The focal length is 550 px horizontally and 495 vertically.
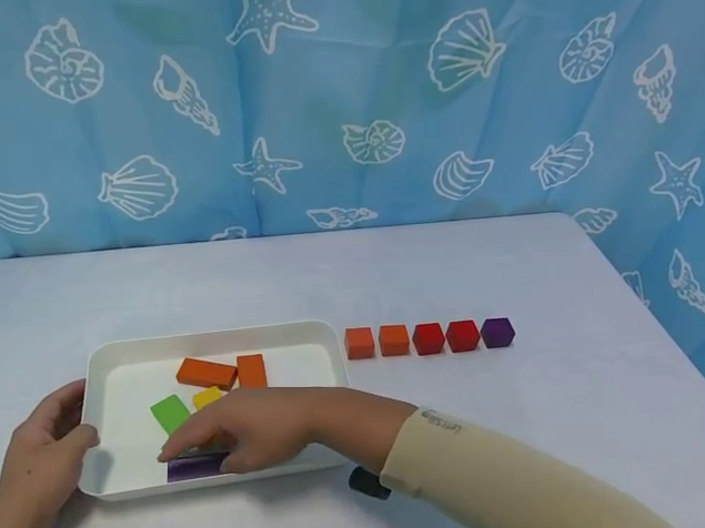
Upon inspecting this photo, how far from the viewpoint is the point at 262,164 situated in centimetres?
71.8

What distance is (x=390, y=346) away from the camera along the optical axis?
657 millimetres

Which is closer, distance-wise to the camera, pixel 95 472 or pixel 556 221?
pixel 95 472

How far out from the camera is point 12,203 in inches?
25.72

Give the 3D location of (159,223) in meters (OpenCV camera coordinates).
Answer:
(-0.264, -0.060, 0.749)

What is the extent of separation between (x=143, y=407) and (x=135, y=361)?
0.222 feet

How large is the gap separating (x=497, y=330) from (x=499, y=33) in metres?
0.386

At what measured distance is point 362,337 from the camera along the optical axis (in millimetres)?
649

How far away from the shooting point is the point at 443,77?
0.674 m

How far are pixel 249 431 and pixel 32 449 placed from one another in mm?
191

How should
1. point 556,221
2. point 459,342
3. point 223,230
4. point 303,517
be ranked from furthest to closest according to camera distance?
point 556,221
point 223,230
point 459,342
point 303,517

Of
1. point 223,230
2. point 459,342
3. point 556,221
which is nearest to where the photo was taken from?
point 459,342

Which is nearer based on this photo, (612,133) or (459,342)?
(459,342)

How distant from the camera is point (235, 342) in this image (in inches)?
24.76

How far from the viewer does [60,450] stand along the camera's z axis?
46.4 cm

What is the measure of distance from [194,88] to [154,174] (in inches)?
5.48

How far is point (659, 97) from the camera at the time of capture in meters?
0.757

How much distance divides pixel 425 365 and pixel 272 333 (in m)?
0.187

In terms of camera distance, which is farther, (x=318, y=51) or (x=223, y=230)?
(x=223, y=230)

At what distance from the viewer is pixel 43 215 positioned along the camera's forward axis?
682 mm

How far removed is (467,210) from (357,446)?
51.7 cm

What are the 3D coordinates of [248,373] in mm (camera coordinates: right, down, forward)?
(-118, 137, 612)

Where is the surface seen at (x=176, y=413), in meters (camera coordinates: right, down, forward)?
(-0.184, 0.173, 0.562)
